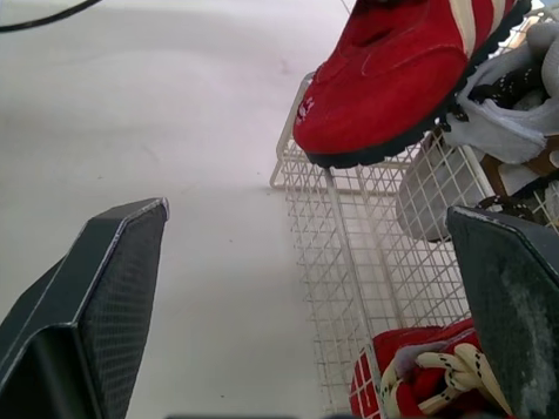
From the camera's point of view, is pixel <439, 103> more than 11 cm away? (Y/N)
Y.
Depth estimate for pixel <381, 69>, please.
Around 19.0 cm.
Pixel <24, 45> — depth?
Around 39.0 cm.
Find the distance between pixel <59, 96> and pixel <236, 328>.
Around 23.8 cm.
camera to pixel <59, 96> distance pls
Around 36.6 cm.
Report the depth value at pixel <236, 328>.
Around 29.0 cm.
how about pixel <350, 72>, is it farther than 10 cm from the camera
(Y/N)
Y.
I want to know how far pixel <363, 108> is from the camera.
Around 19.0 cm.
